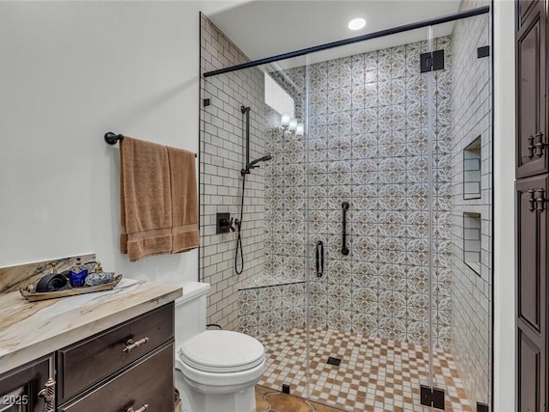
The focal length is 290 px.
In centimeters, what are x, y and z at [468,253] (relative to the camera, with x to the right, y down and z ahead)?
(134, 33, 197)

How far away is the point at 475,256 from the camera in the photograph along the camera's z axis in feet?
6.17

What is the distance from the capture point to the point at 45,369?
2.42 feet

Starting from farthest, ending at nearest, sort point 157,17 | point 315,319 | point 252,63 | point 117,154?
point 315,319, point 252,63, point 157,17, point 117,154

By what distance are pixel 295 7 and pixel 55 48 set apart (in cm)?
162

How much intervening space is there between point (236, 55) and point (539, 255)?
8.76ft

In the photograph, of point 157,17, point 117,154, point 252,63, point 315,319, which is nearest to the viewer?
point 117,154

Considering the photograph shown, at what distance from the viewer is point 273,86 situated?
2.57 m

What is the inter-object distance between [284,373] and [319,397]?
32 centimetres

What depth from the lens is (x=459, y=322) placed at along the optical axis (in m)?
2.14

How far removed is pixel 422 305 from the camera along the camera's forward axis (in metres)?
2.45

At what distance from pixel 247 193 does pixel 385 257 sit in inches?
54.4

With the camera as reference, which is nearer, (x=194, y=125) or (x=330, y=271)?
(x=194, y=125)

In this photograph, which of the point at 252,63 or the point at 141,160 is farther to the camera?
the point at 252,63

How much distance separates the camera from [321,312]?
275cm

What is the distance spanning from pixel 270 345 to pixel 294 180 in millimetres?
1449

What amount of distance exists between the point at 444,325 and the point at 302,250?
50.7 inches

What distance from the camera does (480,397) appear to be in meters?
1.67

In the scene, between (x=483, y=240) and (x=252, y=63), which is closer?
(x=483, y=240)

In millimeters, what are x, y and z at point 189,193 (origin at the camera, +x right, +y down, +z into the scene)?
(-568, -84, 1978)

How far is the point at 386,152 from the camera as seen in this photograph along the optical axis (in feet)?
8.42

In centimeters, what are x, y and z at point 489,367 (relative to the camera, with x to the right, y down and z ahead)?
(121, 90, 161)

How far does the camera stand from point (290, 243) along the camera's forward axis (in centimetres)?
272
